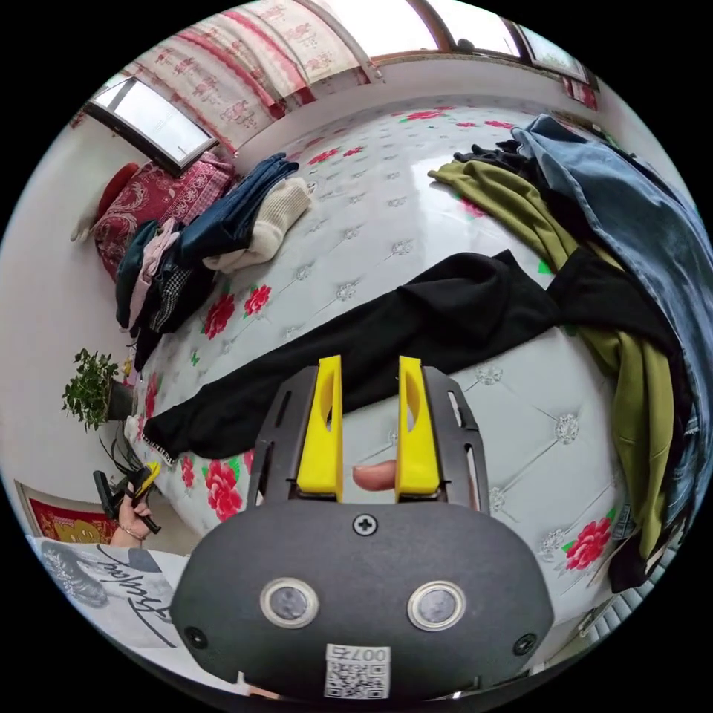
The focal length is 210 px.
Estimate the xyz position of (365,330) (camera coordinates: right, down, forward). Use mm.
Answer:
(10, -44, 282)

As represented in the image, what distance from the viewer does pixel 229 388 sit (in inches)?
14.02

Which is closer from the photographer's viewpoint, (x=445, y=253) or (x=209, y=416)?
(x=445, y=253)

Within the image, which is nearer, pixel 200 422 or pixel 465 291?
pixel 465 291

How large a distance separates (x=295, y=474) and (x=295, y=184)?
634mm

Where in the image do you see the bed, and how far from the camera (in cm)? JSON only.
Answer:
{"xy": [385, 223], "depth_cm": 34.0}

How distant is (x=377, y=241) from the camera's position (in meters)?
0.333

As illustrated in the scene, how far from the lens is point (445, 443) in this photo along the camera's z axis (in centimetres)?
6.9

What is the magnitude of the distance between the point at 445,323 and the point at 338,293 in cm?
17.8

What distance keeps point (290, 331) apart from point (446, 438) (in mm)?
325

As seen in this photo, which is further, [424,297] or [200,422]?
[200,422]

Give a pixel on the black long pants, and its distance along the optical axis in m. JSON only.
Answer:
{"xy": [415, 327], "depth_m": 0.252}

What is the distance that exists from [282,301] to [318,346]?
153 mm

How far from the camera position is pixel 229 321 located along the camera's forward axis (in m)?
0.447

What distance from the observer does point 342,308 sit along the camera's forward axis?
316 mm

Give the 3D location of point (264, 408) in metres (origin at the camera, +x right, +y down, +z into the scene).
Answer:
(-0.151, 0.073, 0.314)

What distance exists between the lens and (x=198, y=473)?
0.355m

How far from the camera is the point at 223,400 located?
357mm

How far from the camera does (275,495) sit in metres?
0.055
